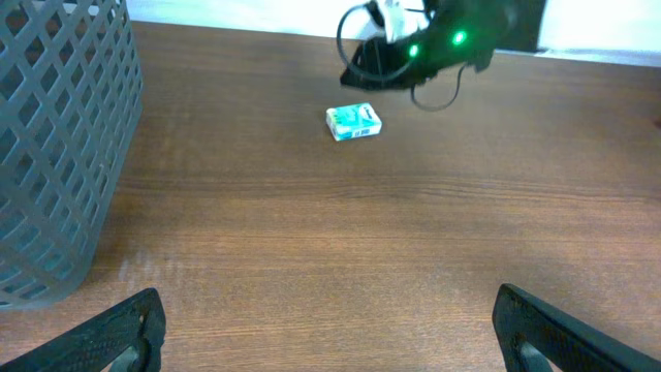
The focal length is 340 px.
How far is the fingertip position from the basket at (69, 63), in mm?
315 millimeters

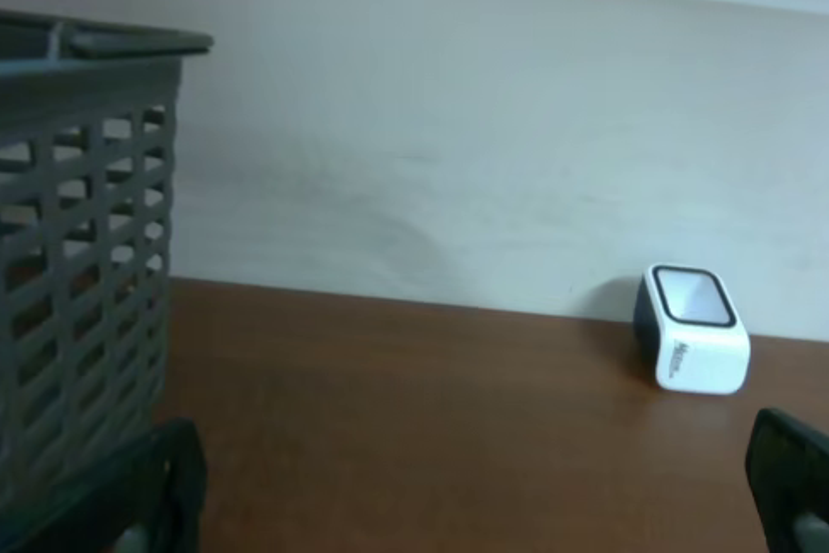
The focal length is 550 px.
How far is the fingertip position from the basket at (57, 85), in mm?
220 millimeters

